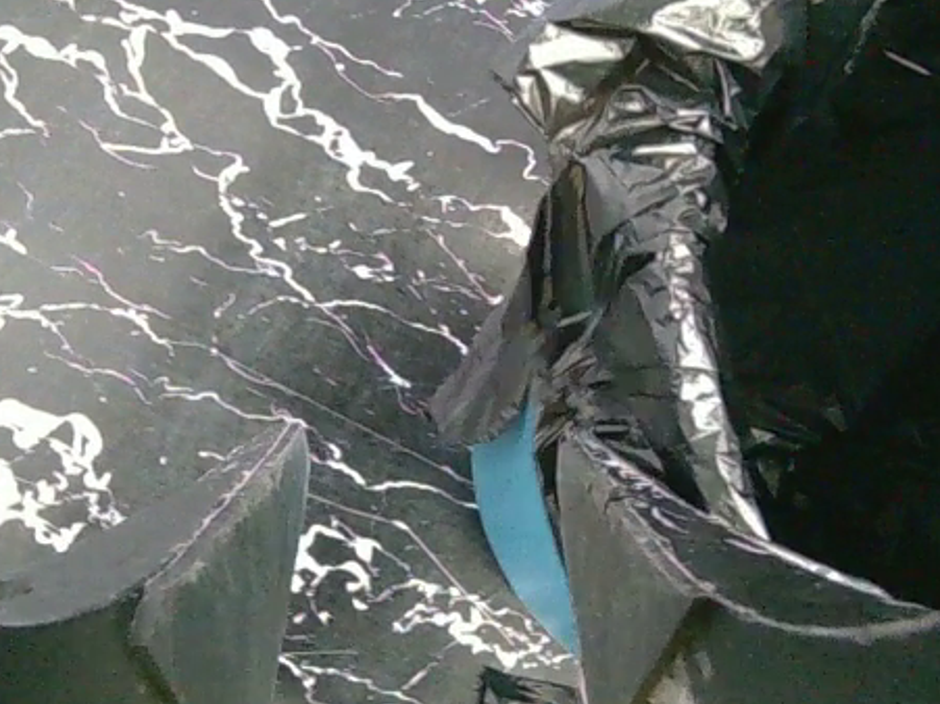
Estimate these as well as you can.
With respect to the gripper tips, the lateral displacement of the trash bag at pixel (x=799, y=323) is 0.14 m right.
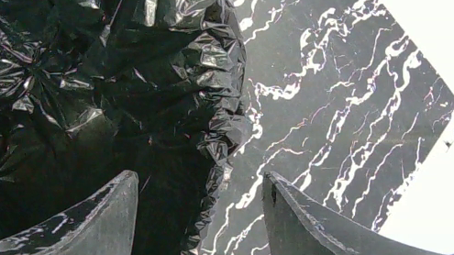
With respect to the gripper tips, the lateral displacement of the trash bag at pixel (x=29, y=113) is 0.15 m left.
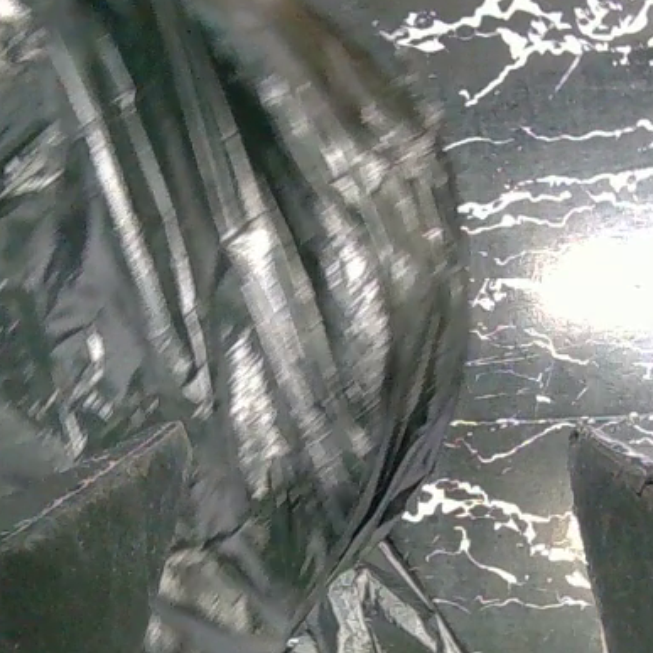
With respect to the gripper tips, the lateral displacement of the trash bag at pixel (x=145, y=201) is 0.06 m left.
